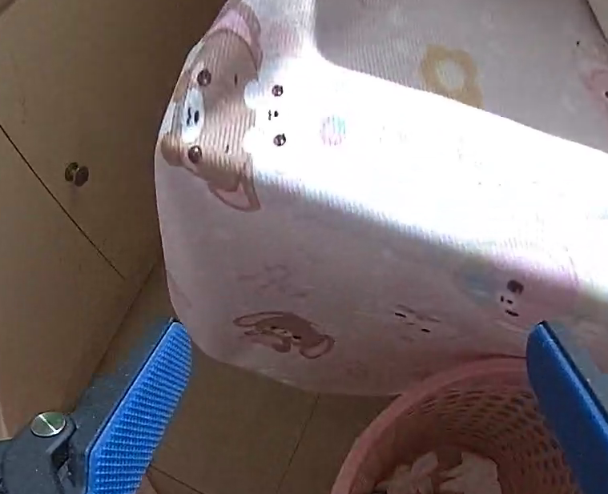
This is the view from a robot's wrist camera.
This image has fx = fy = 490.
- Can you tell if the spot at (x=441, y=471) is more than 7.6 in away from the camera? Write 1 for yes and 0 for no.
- 1
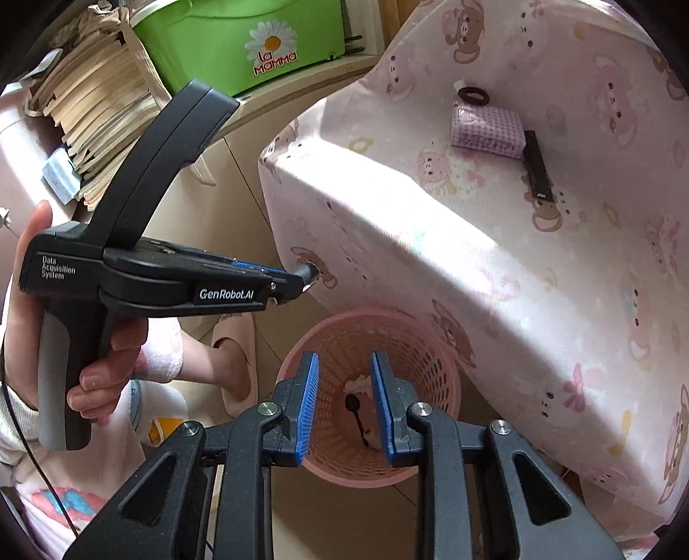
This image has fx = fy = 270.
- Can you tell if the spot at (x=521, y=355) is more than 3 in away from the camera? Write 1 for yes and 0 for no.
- 1
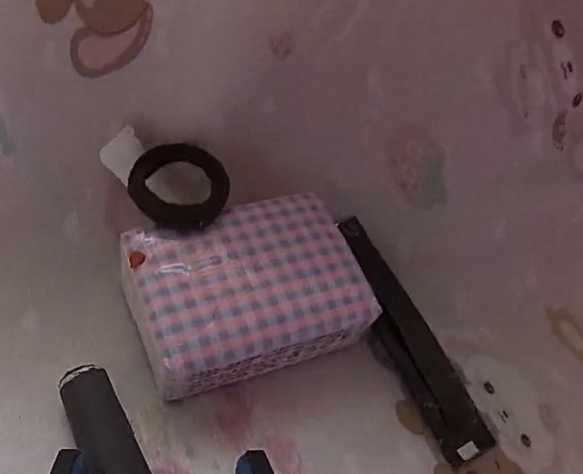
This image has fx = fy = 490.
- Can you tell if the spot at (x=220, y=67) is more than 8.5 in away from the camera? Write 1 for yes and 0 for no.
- 0
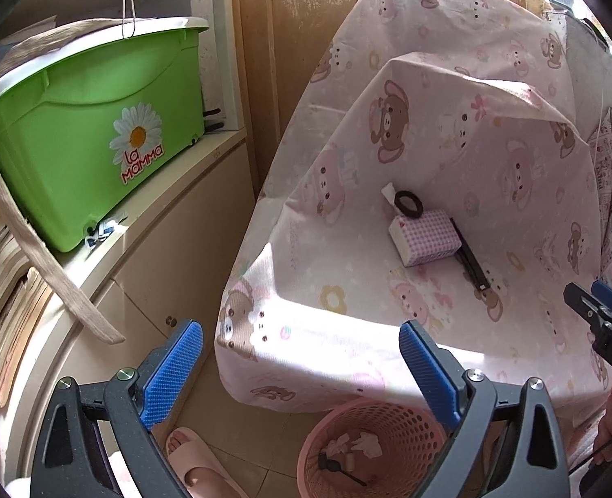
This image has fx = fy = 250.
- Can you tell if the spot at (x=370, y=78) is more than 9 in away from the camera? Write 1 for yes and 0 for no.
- 1
